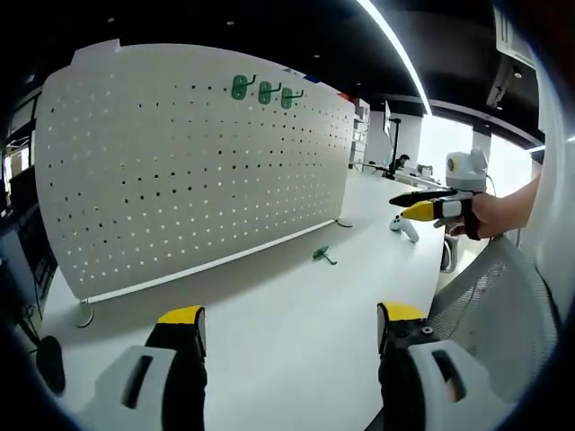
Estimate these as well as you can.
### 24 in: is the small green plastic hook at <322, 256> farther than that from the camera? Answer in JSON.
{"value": false}

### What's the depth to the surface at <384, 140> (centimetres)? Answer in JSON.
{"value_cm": 452.6}

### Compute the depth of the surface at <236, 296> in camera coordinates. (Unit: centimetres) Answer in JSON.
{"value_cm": 27.5}

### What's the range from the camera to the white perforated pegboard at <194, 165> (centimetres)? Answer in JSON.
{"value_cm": 25.1}

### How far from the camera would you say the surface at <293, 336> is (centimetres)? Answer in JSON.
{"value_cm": 21.8}

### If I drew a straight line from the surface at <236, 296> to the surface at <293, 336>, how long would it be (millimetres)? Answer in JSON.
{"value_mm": 110}

